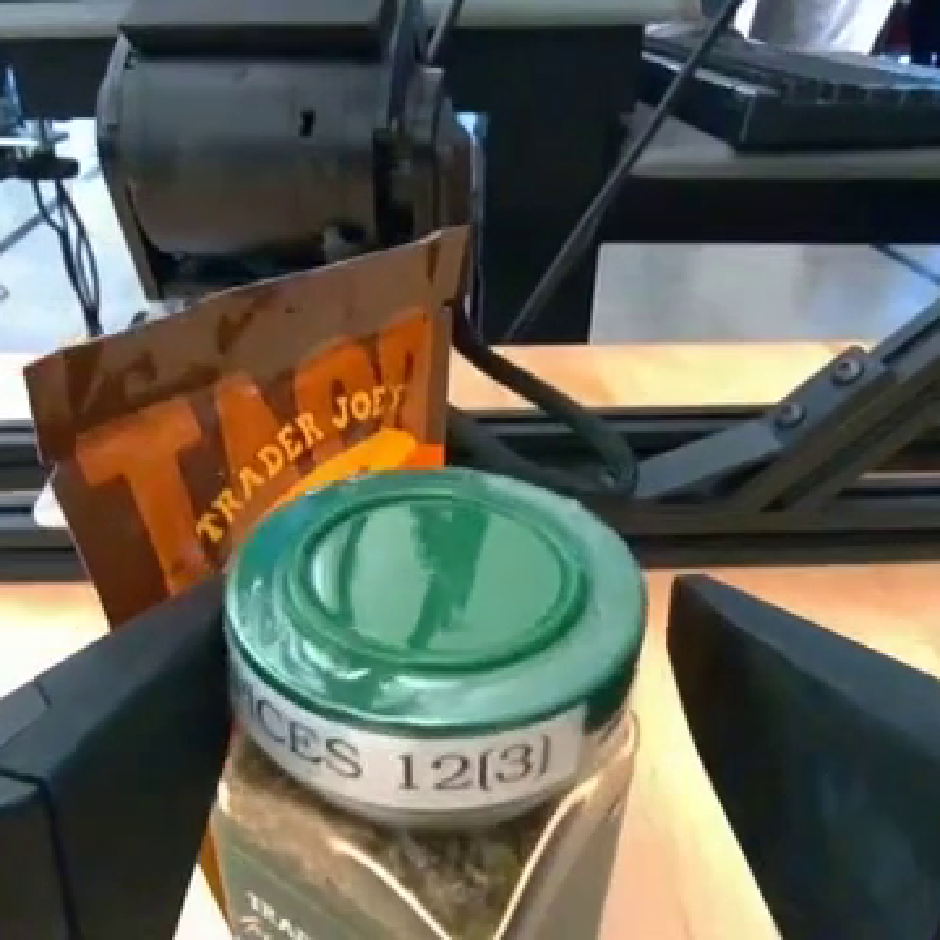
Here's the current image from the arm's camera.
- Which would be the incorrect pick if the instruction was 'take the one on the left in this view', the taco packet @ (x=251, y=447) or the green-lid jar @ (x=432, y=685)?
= the green-lid jar
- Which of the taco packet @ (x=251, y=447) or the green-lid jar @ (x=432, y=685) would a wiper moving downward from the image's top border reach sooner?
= the taco packet
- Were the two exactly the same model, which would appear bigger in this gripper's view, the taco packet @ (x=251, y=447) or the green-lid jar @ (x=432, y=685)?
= the green-lid jar
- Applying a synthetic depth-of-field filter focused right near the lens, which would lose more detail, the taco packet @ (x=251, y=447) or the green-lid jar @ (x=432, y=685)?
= the taco packet
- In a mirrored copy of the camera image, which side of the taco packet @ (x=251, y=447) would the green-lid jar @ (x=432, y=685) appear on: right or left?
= left
